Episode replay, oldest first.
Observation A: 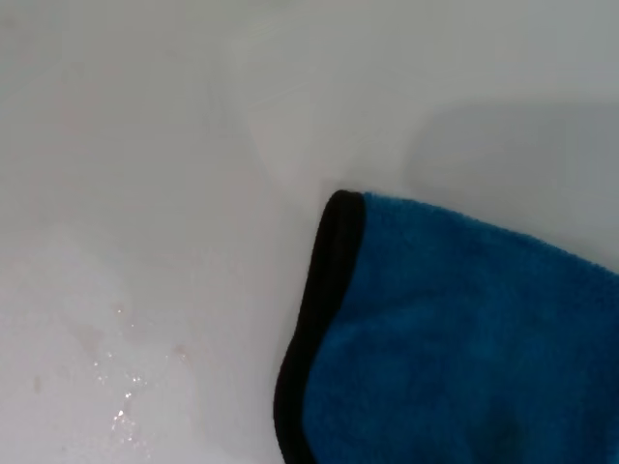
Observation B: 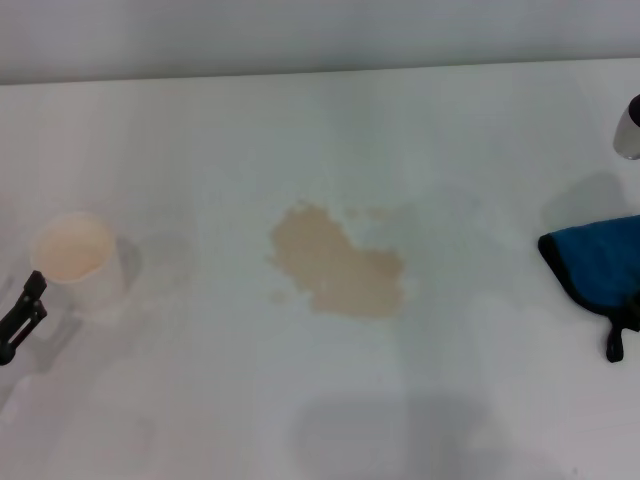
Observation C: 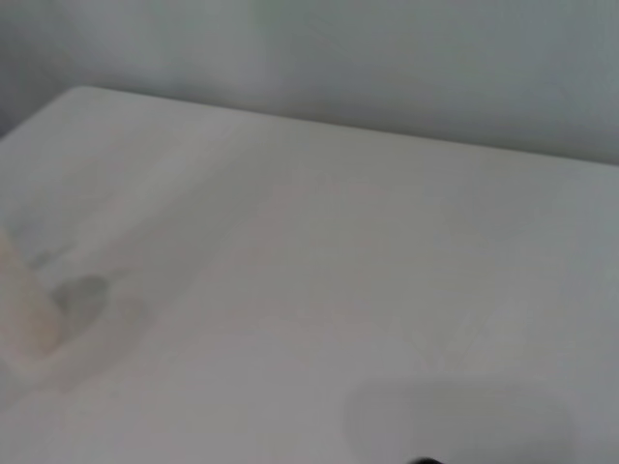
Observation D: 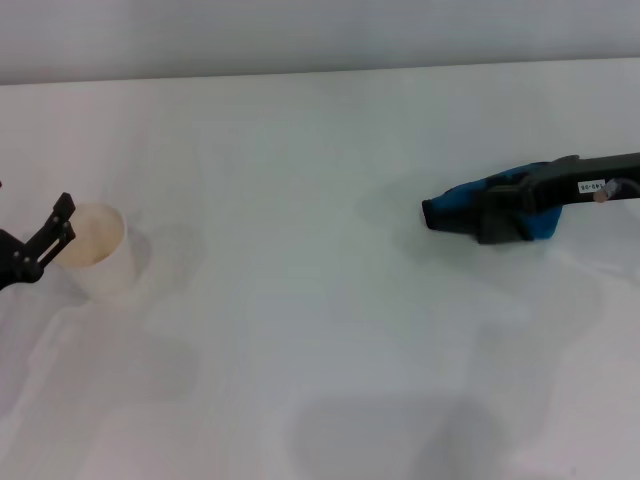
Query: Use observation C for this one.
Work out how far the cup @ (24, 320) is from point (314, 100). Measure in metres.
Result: Roughly 0.327 meters.
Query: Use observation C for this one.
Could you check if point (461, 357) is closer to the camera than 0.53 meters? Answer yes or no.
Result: Yes.
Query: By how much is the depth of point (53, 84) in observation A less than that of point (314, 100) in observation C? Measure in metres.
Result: 0.373 meters.
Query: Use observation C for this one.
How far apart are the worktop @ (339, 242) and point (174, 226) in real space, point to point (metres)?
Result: Roughly 0.158 meters.
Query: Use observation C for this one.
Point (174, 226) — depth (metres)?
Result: Roughly 0.503 meters.
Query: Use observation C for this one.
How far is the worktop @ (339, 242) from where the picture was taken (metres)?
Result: Roughly 0.428 meters.
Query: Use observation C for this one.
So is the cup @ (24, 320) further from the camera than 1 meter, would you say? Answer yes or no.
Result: No.
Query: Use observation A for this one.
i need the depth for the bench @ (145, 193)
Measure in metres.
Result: Roughly 0.211 meters.
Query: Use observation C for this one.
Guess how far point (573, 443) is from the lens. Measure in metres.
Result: Roughly 0.295 meters.
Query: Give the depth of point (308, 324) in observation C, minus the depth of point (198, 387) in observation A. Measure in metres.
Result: 0.173 meters.
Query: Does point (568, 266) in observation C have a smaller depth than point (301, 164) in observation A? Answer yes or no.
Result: No.
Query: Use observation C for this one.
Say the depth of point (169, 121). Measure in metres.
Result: Roughly 0.661 meters.
